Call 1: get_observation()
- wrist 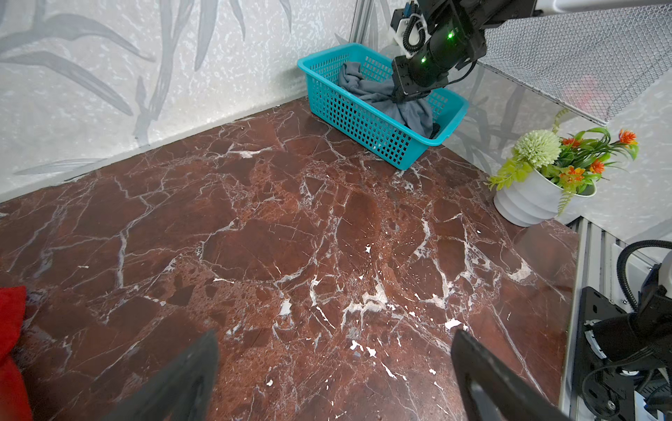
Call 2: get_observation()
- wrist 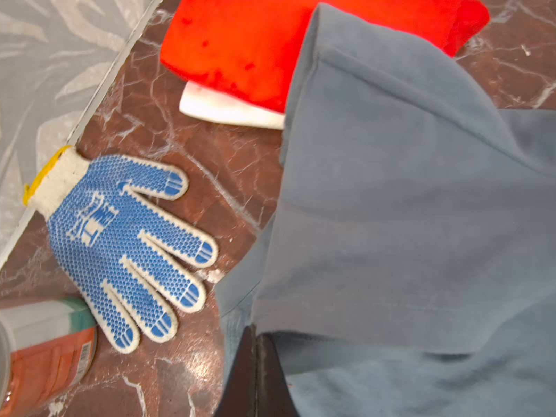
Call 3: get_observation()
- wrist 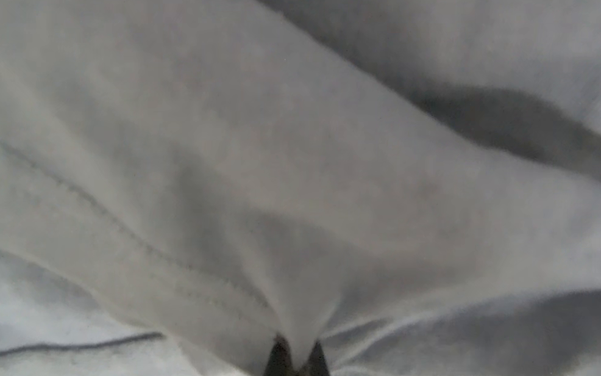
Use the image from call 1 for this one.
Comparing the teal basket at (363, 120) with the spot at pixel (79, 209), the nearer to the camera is the spot at pixel (79, 209).
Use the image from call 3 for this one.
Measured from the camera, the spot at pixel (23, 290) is 100 millimeters away.
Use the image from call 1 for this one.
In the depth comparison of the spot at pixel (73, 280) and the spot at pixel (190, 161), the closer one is the spot at pixel (73, 280).
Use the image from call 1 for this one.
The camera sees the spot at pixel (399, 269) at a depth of 384 millimeters.
